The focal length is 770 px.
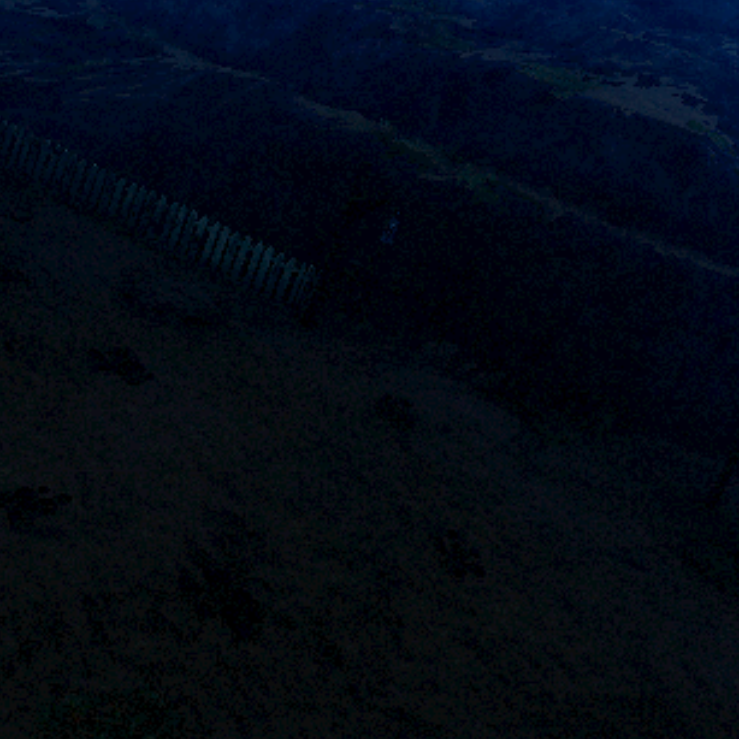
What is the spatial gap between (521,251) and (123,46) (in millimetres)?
17171

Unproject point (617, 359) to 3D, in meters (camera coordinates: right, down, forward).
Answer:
(5.11, -0.24, 15.39)

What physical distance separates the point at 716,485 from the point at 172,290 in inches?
373

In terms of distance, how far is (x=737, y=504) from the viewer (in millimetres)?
13492

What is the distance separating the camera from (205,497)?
7650 mm

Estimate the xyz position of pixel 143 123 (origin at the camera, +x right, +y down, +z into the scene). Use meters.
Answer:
(-5.53, -6.16, 19.19)

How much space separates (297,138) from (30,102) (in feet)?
25.0

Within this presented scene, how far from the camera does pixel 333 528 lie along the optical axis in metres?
7.99

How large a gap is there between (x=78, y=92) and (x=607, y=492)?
17.3m

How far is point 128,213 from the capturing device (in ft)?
50.1

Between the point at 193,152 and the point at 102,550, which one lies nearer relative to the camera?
the point at 102,550

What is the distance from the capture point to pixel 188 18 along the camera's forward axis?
28556 mm

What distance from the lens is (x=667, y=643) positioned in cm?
824

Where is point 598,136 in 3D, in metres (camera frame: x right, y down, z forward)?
(5.99, -6.12, 18.98)

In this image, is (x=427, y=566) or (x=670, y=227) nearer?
(x=427, y=566)

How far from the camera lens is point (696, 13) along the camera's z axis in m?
33.4

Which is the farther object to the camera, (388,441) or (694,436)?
(694,436)

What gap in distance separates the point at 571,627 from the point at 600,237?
1053 cm

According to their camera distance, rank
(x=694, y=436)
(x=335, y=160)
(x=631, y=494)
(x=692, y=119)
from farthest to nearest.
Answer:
(x=692, y=119) > (x=335, y=160) > (x=694, y=436) > (x=631, y=494)

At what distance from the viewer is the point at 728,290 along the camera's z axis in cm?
1679

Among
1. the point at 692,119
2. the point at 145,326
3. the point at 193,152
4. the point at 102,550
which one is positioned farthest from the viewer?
the point at 692,119

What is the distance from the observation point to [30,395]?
8331 mm

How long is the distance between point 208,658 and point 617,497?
7.90 m
